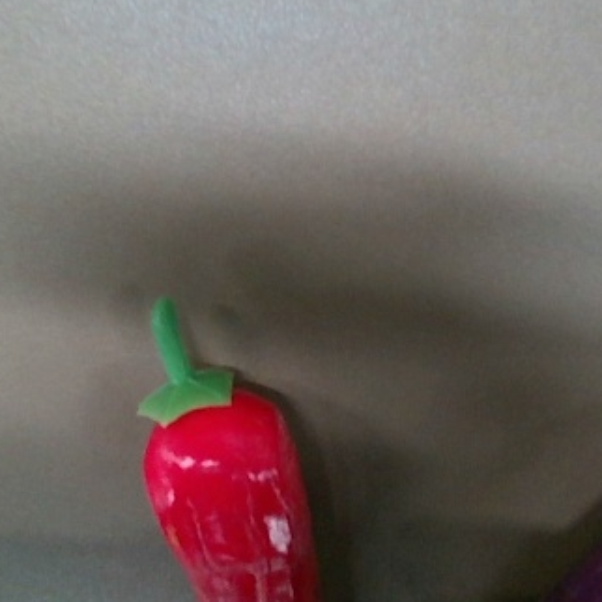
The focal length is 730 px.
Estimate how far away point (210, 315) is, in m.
0.15
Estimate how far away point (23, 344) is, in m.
0.15
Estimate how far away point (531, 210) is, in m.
0.14
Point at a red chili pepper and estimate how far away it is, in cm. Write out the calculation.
Pixel: (243, 586)
Edges: (177, 558), (310, 529)
Apparent size = √((310 − 177)² + (558 − 529)²) = 136 px
Physical size ≈ 2.8 cm
Distance from the camera = focal length × physical size ÷ apparent size = 730 × 2.8 ÷ 136 = 15.0 cm
